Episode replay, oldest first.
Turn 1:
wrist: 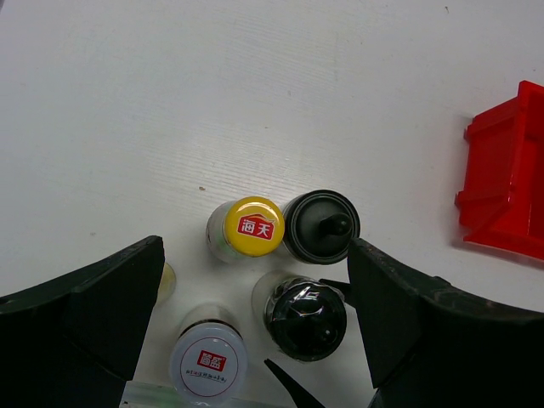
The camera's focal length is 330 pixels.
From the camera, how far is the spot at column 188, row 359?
25.1 cm or so.
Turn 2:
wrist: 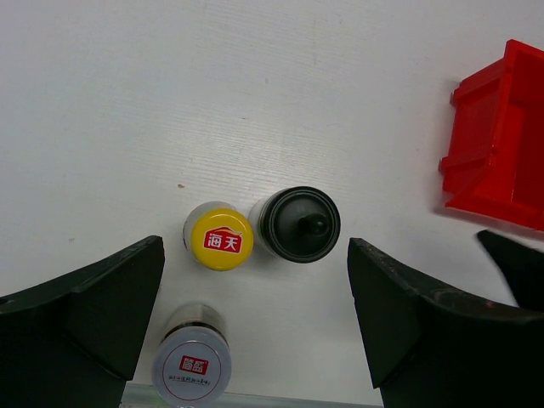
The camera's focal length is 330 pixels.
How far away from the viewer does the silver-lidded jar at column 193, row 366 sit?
25.2 cm from the camera.
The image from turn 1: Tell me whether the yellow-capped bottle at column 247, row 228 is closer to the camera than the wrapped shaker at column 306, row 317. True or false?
True.
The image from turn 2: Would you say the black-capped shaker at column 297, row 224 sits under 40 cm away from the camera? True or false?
True.
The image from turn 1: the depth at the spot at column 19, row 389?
6.8 cm.
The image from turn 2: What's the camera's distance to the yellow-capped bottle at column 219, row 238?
The depth is 17.0 cm.
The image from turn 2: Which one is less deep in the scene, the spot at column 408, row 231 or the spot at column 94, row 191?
The spot at column 94, row 191 is closer.
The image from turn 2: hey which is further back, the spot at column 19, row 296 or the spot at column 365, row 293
The spot at column 365, row 293 is the more distant one.
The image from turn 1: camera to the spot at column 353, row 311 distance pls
About 37.5 cm.
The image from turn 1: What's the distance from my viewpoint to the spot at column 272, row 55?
39.3 cm or so.
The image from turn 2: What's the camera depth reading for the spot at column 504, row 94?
Roughly 33.9 cm from the viewpoint.
